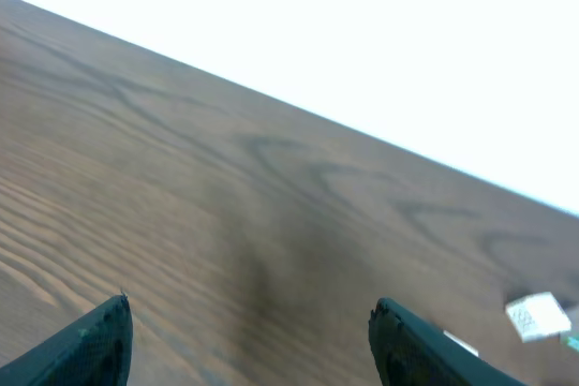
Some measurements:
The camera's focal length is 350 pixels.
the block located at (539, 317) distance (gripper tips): 346 millimetres
